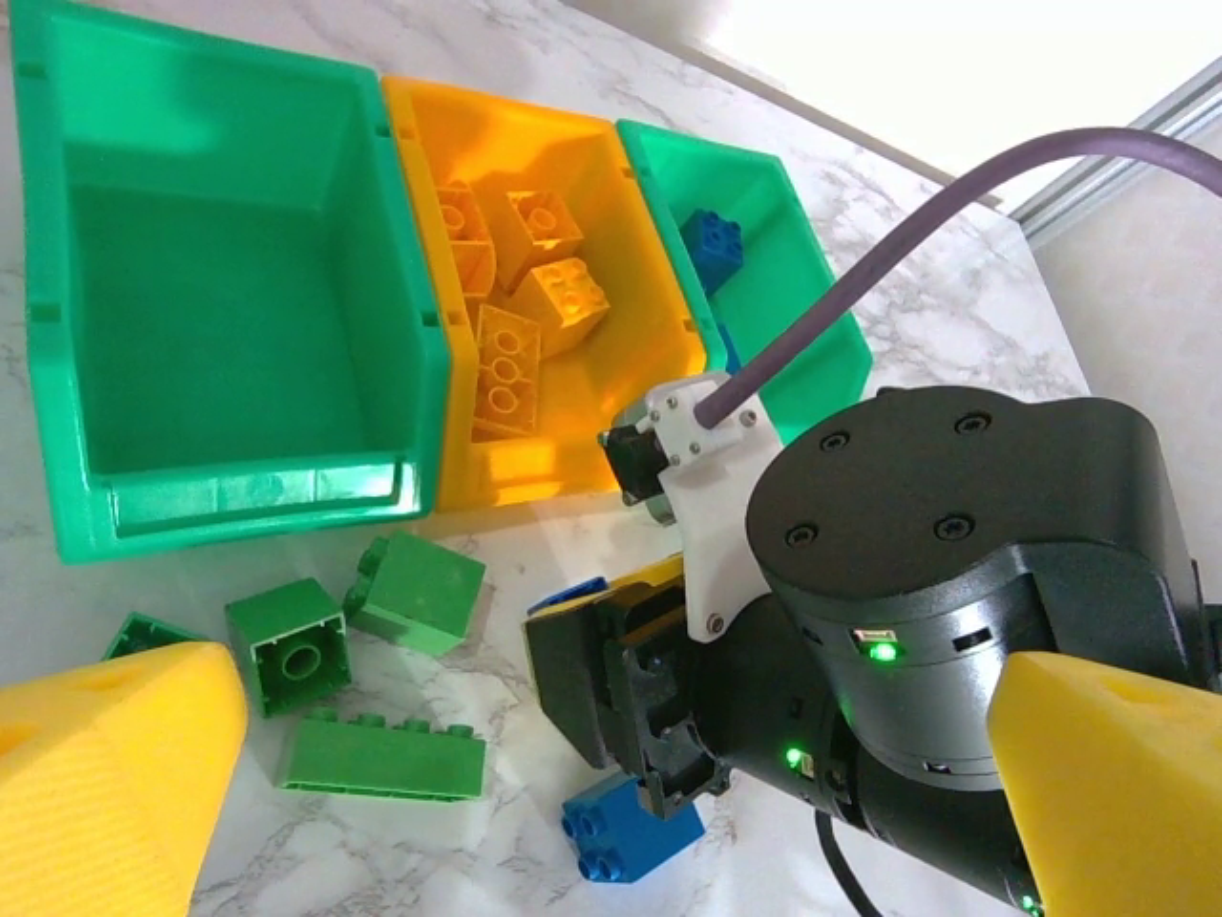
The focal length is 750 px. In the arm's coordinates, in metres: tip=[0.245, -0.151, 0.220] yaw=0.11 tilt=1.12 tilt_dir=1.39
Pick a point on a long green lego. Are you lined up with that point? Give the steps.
Long green lego: pixel (358, 755)
Going straight down, the gripper lands at: (298, 803)
Error right in the picture ≈ 0.009 m
Error up in the picture ≈ 0.012 m
Picture right, in the arm's axes = (cos(yaw), sin(yaw)) = (cos(0.11), sin(0.11)) = (0.994, 0.110)
Picture up, in the arm's axes = (-sin(yaw), cos(yaw)) = (-0.110, 0.994)
Move = error right × picture right + error up × picture up = 0.009 × (0.994, 0.110) + 0.012 × (-0.110, 0.994) = (0.008, 0.013) m
New position = tip + move = (0.245, -0.151) + (0.008, 0.013) = (0.253, -0.138) m
Distance to move = √(0.008² + 0.013²) = 0.015 m
Lined up (within 0.02 m)? 0.015 < 0.02, so yes
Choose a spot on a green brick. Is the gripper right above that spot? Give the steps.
Green brick: pixel (413, 593)
Going straight down, the gripper lands at: (298, 803)
Error right in the picture ≈ 0.020 m
Error up in the picture ≈ 0.069 m
Picture right, in the arm's axes = (cos(yaw), sin(yaw)) = (cos(0.11), sin(0.11)) = (0.994, 0.110)
Picture up, in the arm's axes = (-sin(yaw), cos(yaw)) = (-0.110, 0.994)
Move = error right × picture right + error up × picture up = 0.020 × (0.994, 0.110) + 0.069 × (-0.110, 0.994) = (0.012, 0.071) m
New position = tip + move = (0.245, -0.151) + (0.012, 0.071) = (0.257, -0.080) m
Distance to move = √(0.012² + 0.071²) = 0.072 m
Lined up (within 0.02 m)? 0.072 ≥ 0.02, so no
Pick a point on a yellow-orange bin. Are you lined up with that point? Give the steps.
Yellow-orange bin: pixel (499, 148)
Going straight down, the gripper lands at: (298, 803)
Error right in the picture ≈ 0.019 m
Error up in the picture ≈ 0.280 m
Picture right, in the arm's axes = (cos(yaw), sin(yaw)) = (cos(0.11), sin(0.11)) = (0.994, 0.110)
Picture up, in the arm's axes = (-sin(yaw), cos(yaw)) = (-0.110, 0.994)
Move = error right × picture right + error up × picture up = 0.019 × (0.994, 0.110) + 0.280 × (-0.110, 0.994) = (-0.012, 0.280) m
New position = tip + move = (0.245, -0.151) + (-0.012, 0.280) = (0.233, 0.129) m
Distance to move = √((-0.012)² + 0.280²) = 0.280 m
Lined up (within 0.02 m)? 0.280 ≥ 0.02, so no
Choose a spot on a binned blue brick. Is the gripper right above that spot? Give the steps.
Binned blue brick: pixel (711, 237)
Going straight down, the gripper lands at: (298, 803)
Error right in the picture ≈ 0.154 m
Error up in the picture ≈ 0.305 m
Picture right, in the arm's axes = (cos(yaw), sin(yaw)) = (cos(0.11), sin(0.11)) = (0.994, 0.110)
Picture up, in the arm's axes = (-sin(yaw), cos(yaw)) = (-0.110, 0.994)
Move = error right × picture right + error up × picture up = 0.154 × (0.994, 0.110) + 0.305 × (-0.110, 0.994) = (0.120, 0.320) m
New position = tip + move = (0.245, -0.151) + (0.120, 0.320) = (0.365, 0.169) m
Distance to move = √(0.120² + 0.320²) = 0.342 m
Lined up (within 0.02 m)? 0.342 ≥ 0.02, so no
